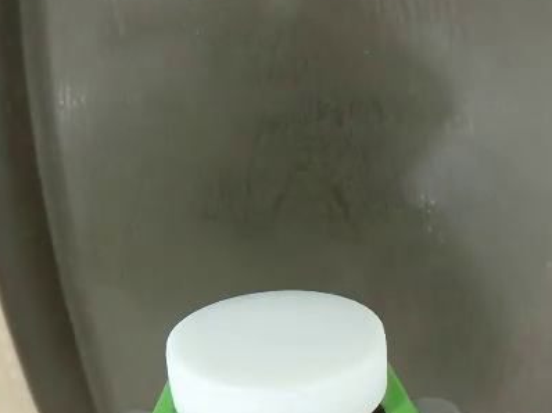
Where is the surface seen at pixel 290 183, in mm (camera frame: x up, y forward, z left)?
(9, 188, -5)

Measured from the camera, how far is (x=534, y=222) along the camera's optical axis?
18.8 cm

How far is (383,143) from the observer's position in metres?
0.18

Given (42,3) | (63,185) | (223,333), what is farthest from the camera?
(63,185)

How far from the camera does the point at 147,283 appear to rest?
0.20 m

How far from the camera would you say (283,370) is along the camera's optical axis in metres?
0.11

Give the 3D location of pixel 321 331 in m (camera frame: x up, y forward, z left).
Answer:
(-0.032, 0.124, -0.011)

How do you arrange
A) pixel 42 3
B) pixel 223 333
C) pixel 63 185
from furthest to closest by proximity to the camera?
pixel 63 185
pixel 42 3
pixel 223 333

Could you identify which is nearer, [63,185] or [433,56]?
[433,56]

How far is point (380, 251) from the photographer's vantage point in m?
0.20

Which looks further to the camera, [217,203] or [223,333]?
[217,203]

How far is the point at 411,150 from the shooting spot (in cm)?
18.1

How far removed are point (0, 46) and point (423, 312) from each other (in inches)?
7.85

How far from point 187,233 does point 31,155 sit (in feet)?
0.23

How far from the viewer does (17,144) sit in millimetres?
174

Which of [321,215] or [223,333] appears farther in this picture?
[321,215]

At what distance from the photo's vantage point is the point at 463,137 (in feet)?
0.59

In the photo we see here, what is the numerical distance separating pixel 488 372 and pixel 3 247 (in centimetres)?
21.9

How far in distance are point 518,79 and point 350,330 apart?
0.12 m

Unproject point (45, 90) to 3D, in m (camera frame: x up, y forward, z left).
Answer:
(0.047, 0.178, 0.089)

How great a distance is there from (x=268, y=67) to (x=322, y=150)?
0.04 metres

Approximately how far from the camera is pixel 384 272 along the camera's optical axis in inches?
7.81
